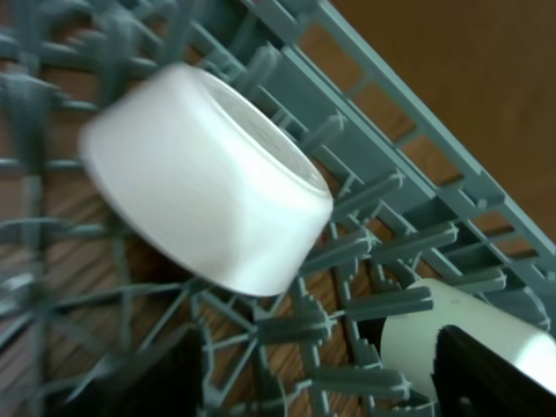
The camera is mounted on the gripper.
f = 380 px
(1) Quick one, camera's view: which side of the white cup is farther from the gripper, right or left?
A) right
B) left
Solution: A
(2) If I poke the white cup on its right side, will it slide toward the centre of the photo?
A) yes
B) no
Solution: A
